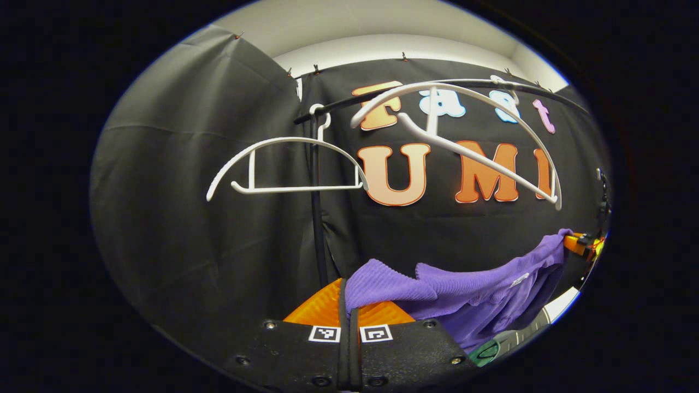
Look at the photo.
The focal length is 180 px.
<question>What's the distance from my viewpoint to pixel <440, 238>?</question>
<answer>Pixel <440, 238> sits about 70 cm away.</answer>
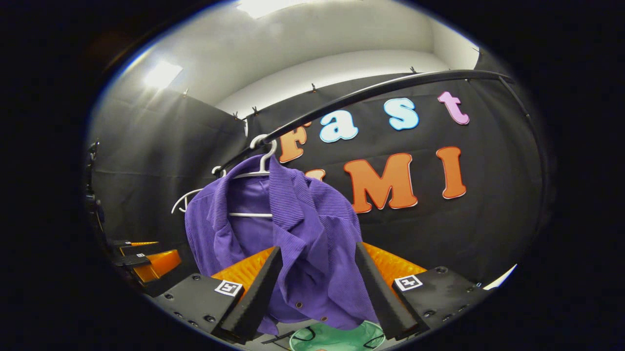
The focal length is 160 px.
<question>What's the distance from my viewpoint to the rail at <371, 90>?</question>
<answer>The rail at <371, 90> sits about 18 cm away.</answer>
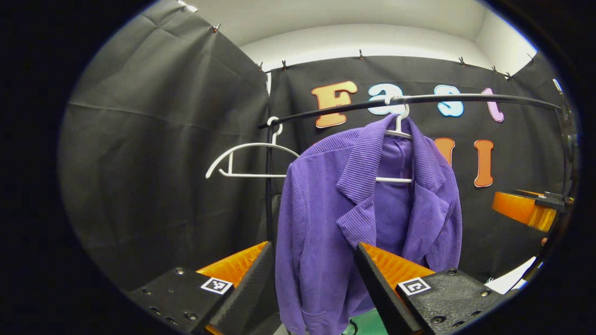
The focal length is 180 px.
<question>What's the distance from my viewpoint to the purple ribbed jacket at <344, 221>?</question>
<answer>The purple ribbed jacket at <344, 221> sits about 24 cm away.</answer>
